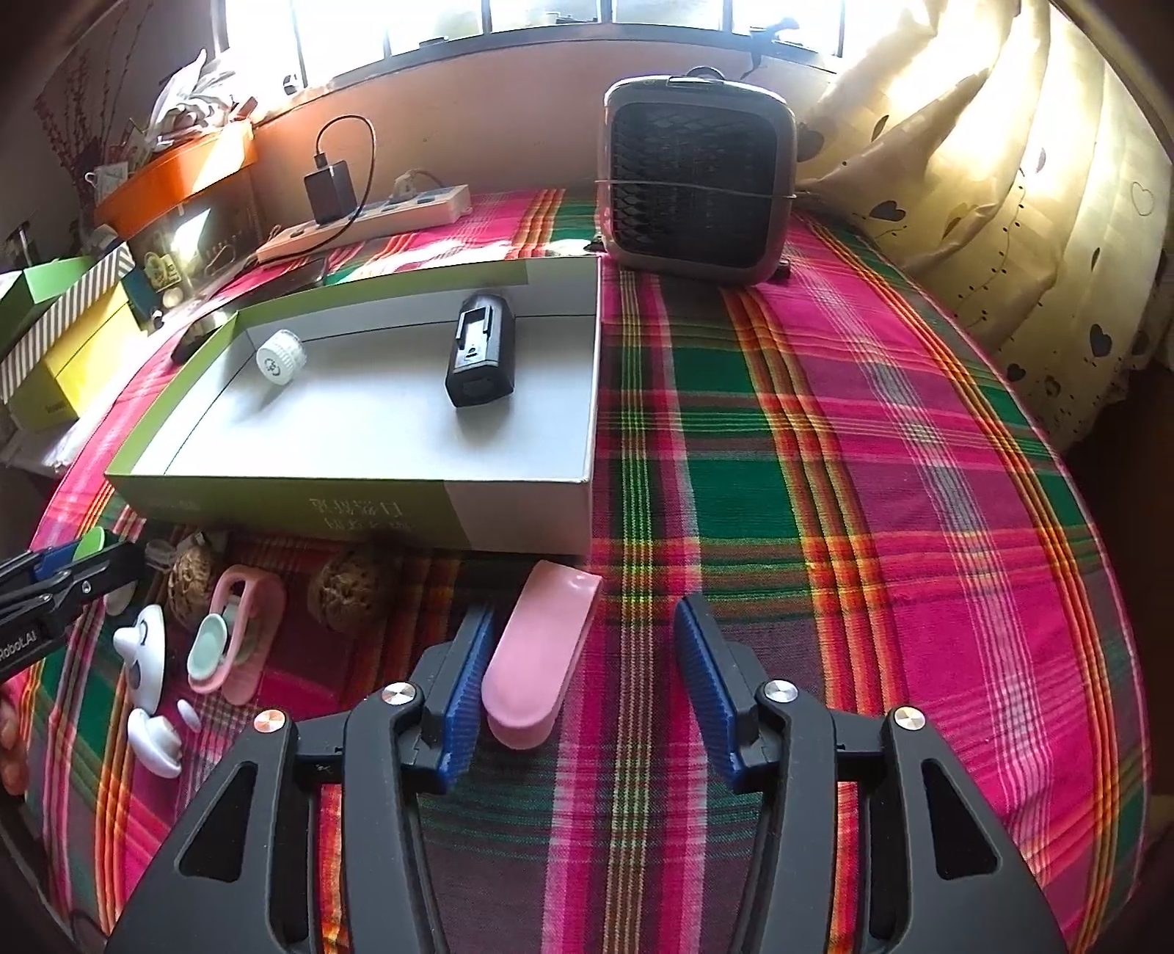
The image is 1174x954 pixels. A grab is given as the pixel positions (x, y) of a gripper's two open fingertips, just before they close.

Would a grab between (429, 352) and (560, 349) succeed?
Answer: Yes

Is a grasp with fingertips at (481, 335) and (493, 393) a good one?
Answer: No

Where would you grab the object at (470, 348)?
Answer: [[440, 362], [539, 351]]

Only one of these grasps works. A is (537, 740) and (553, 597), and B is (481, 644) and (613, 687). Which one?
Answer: B

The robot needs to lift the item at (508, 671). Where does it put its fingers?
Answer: [[475, 644], [620, 687]]

